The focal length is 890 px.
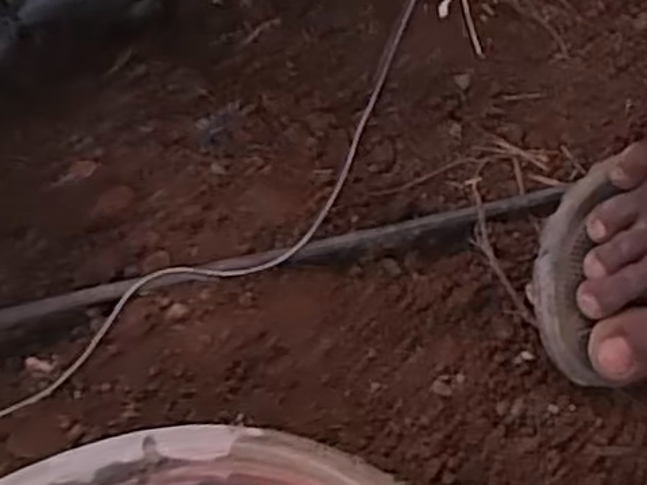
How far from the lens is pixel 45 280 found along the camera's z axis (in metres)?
0.451

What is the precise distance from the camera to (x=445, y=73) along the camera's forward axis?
0.508m

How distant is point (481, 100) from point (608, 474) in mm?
216

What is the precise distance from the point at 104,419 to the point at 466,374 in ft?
0.577

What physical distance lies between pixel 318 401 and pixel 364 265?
0.237 feet

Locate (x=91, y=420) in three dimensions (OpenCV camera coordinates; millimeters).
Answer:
(-104, 81, 436)

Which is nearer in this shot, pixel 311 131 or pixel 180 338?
pixel 180 338

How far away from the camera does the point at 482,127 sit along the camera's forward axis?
0.494 meters

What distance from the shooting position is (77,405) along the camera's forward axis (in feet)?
1.427

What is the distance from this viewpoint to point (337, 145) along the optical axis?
1.614ft

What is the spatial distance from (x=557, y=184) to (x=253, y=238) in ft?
0.551

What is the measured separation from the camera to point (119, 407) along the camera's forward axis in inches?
17.22

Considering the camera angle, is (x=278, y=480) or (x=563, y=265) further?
(x=563, y=265)

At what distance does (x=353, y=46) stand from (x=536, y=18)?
0.111 m

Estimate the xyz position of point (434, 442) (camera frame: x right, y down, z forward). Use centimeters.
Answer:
(5.7, 10.1, 45.3)

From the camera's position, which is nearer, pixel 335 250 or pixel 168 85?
pixel 335 250

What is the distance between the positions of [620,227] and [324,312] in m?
0.160

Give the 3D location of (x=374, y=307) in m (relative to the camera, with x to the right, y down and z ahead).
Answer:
(0.027, 0.033, 0.464)

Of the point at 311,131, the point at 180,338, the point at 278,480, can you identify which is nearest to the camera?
the point at 278,480

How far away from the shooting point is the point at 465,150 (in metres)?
0.487

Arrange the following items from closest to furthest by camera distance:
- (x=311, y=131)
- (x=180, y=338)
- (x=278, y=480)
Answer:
(x=278, y=480) → (x=180, y=338) → (x=311, y=131)

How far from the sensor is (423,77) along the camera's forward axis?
19.92 inches

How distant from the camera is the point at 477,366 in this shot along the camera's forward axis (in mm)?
464
